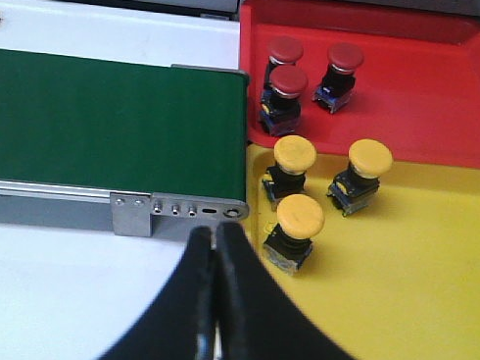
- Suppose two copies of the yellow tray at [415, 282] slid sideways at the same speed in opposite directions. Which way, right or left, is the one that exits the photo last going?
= left
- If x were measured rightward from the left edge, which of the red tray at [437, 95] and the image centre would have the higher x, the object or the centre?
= the object
